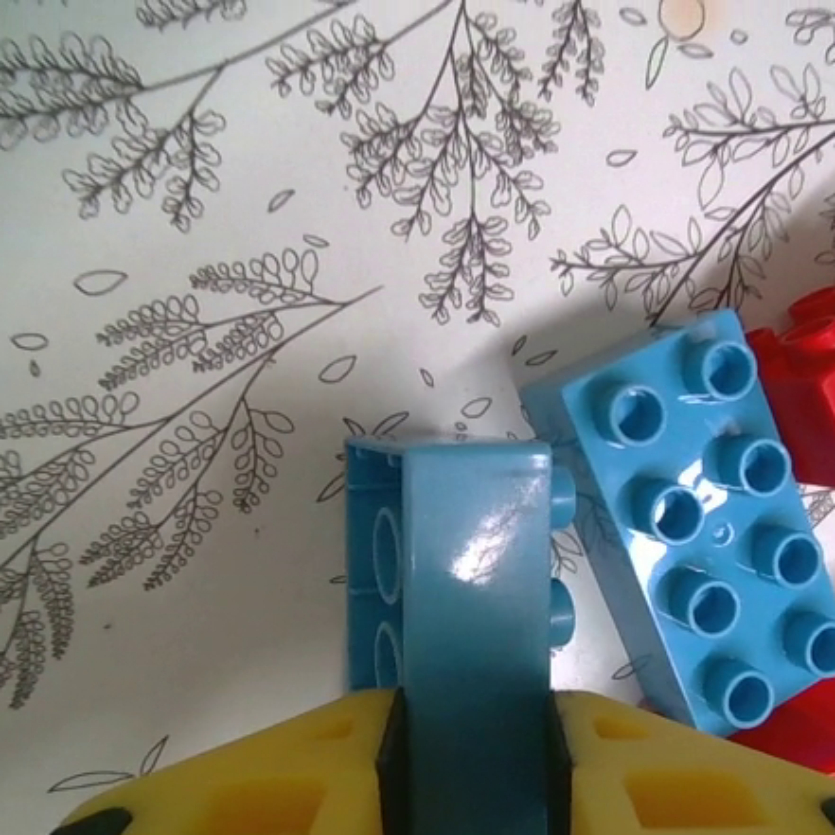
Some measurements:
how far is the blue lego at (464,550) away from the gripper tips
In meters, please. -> Looks like 0.025 m.
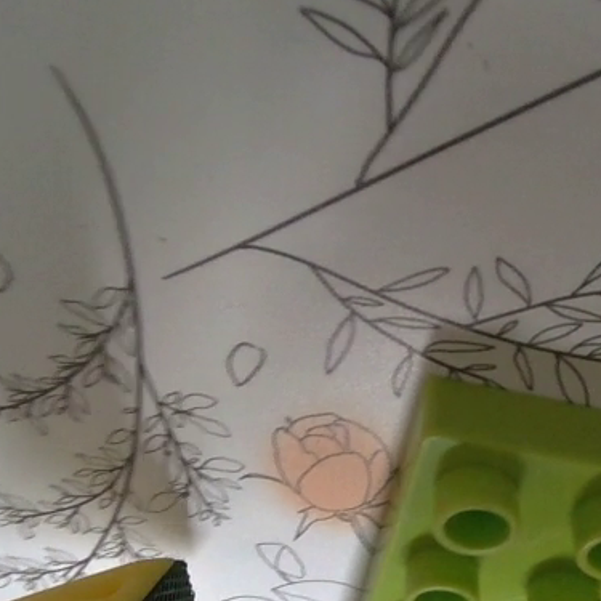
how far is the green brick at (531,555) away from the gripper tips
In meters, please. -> Looks like 0.026 m.
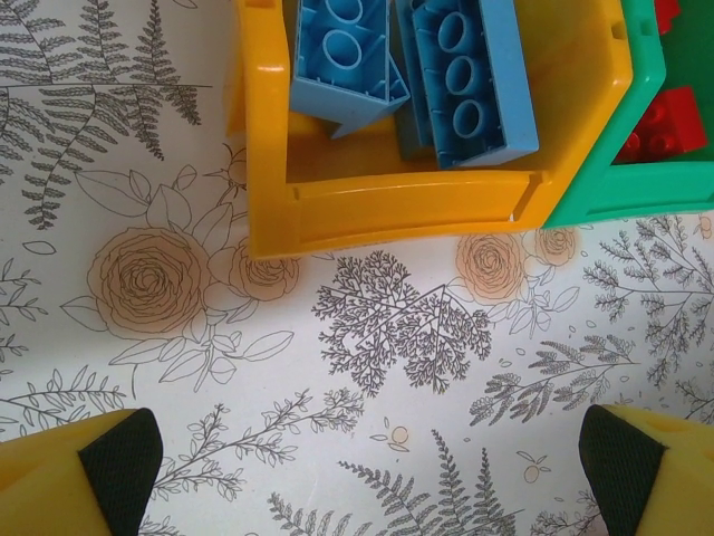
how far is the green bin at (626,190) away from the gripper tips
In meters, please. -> Looks like 0.157 m.
